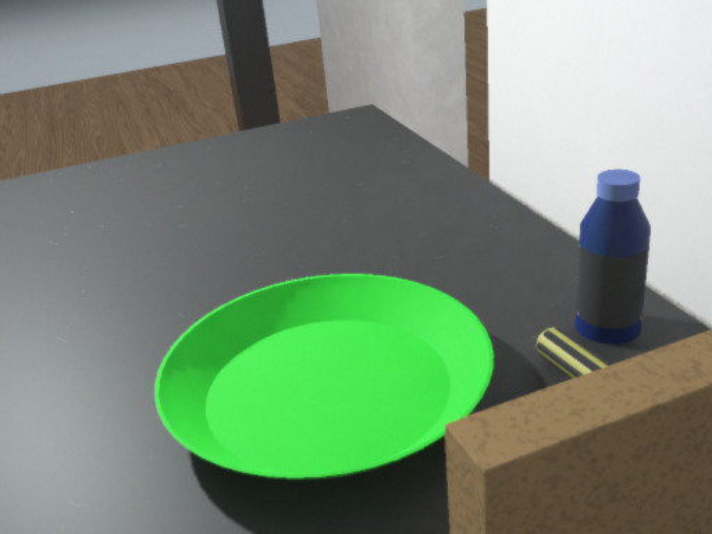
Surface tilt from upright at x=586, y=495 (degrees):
0
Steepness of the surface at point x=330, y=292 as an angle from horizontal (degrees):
44
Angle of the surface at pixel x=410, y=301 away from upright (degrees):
45
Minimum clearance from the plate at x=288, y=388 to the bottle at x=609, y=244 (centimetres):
8.4
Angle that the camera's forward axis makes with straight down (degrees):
61
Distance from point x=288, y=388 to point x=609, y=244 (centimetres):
26.2
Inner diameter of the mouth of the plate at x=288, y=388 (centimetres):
24.3
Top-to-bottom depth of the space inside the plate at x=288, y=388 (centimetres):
2.8
